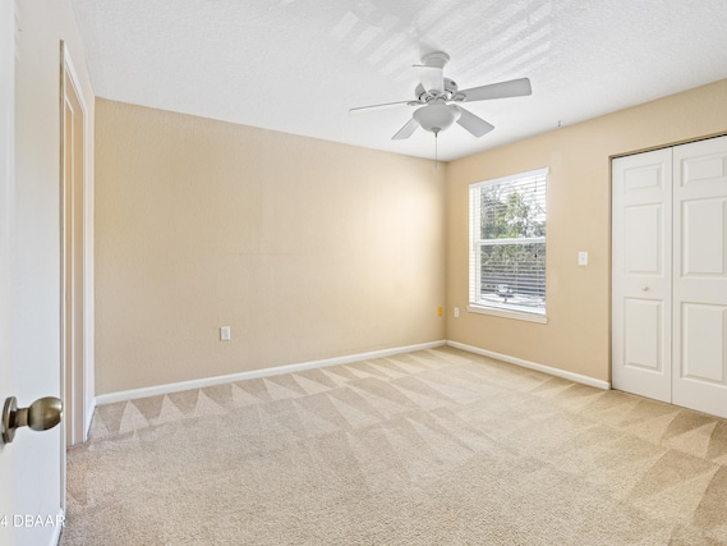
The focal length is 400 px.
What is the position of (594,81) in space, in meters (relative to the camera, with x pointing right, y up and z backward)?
(1.69, 1.40, -2.88)

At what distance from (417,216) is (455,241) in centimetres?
61

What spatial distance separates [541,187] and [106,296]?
4.23m

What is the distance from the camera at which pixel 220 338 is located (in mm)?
3787

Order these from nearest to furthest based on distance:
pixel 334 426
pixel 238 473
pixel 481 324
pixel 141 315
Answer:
1. pixel 238 473
2. pixel 334 426
3. pixel 141 315
4. pixel 481 324

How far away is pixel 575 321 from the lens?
152 inches

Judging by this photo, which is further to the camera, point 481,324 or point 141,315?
point 481,324

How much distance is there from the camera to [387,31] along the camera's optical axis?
2302 mm

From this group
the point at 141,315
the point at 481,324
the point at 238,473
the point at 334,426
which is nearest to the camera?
the point at 238,473

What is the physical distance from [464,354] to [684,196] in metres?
2.69

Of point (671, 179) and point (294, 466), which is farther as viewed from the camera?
point (671, 179)

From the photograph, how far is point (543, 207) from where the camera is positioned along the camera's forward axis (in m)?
4.17

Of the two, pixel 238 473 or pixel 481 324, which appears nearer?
pixel 238 473

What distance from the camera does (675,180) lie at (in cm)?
316

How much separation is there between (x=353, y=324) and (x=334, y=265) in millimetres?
720

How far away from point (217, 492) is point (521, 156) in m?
4.09

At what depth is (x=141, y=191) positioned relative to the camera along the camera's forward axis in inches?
134

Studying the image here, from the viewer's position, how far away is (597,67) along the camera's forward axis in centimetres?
267

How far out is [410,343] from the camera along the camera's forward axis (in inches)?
199

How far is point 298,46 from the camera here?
8.11 feet

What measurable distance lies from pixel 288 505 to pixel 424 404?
155 centimetres

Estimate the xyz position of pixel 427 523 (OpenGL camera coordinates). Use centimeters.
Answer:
(29, -114, -180)

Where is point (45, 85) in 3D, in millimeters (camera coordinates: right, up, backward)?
(-1276, 754, -1620)
